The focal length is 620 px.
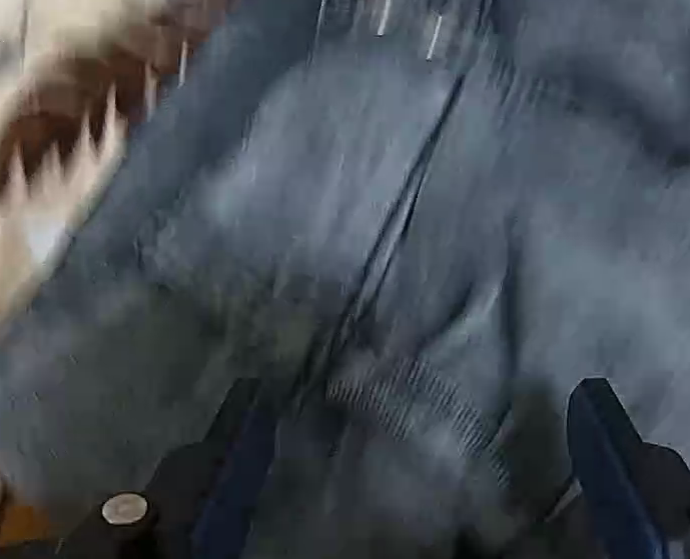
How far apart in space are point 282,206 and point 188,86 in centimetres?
6.6

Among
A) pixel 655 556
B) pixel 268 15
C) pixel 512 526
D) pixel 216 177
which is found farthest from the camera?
pixel 268 15

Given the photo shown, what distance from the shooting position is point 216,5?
9.02 inches

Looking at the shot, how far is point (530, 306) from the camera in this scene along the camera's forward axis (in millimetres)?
147

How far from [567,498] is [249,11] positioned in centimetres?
19.8

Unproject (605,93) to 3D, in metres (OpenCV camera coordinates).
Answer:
(0.089, -0.064, 0.191)

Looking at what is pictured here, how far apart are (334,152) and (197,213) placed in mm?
42

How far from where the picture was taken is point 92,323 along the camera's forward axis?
148 mm

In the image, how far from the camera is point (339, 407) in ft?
0.440

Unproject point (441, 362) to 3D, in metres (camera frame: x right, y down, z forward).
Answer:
(0.022, 0.019, 0.139)

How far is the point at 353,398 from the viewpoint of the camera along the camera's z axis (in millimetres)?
135

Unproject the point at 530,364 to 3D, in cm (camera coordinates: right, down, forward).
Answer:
(4.3, 2.1, 13.9)

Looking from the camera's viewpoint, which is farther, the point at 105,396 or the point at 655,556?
the point at 105,396

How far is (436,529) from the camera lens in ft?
0.401

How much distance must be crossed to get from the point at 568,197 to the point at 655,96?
2.39 inches

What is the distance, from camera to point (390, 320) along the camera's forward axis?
0.146m

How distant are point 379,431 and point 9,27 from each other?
0.223 meters

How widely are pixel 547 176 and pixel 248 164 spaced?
8.7 centimetres

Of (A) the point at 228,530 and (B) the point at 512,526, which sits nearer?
(A) the point at 228,530

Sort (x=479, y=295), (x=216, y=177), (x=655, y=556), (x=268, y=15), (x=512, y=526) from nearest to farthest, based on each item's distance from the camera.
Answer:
(x=655, y=556), (x=512, y=526), (x=479, y=295), (x=216, y=177), (x=268, y=15)

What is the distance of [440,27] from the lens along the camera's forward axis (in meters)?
0.199

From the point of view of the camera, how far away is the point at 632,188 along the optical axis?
17.4cm

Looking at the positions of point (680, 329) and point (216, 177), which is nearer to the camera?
point (680, 329)
